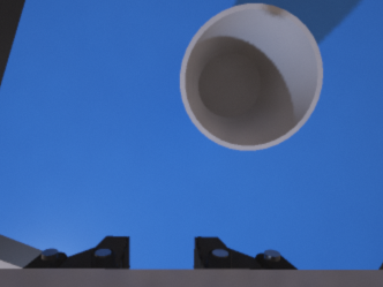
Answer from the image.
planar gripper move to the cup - 7.5 cm to the right / 6.8 cm up.
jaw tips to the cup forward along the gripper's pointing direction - 19.0 cm.
